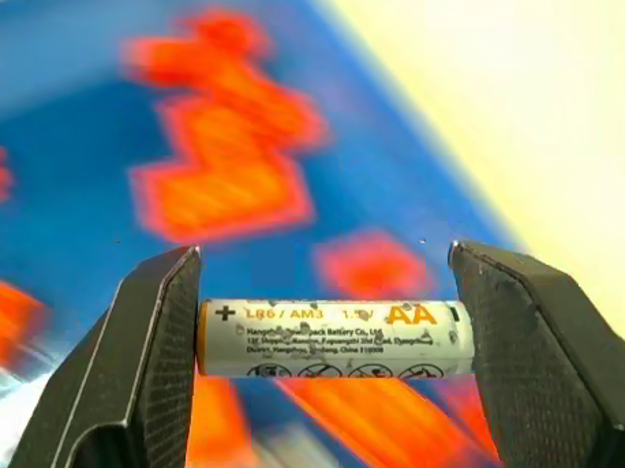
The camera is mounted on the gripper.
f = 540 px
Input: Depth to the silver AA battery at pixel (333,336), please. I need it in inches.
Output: about 3.6 inches
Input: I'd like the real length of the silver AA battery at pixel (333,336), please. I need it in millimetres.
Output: about 46 millimetres
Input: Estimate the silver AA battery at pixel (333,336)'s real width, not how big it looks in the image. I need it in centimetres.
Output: about 1.3 centimetres
